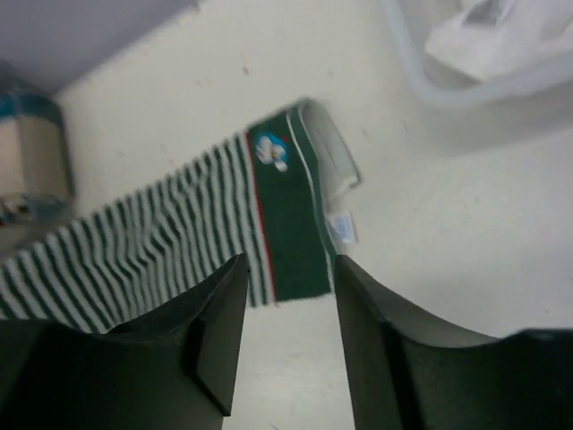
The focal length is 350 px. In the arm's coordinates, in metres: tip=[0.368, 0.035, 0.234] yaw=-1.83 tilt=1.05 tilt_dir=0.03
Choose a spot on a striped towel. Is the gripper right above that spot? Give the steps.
Striped towel: pixel (247, 197)
Spot straight below the gripper: (394, 260)
Gap right in the image ≈ -0.173 m
Gap up in the image ≈ 0.076 m
Image right, in the arm's axes = (cos(yaw), sin(yaw)) = (cos(-1.83), sin(-1.83)) = (-0.256, -0.967)
Image up, in the arm's axes = (-sin(yaw), cos(yaw)) = (0.967, -0.256)
Move = gap right × image right + gap up × image up = -0.173 × (-0.256, -0.967) + 0.076 × (0.967, -0.256) = (0.118, 0.148) m
Target = tip + move = (0.368, 0.035) + (0.118, 0.148) = (0.486, 0.183) m
Distance to move = √(0.118² + 0.148²) = 0.189 m
Lined up (within 0.02 m)? 0.189 ≥ 0.02, so no
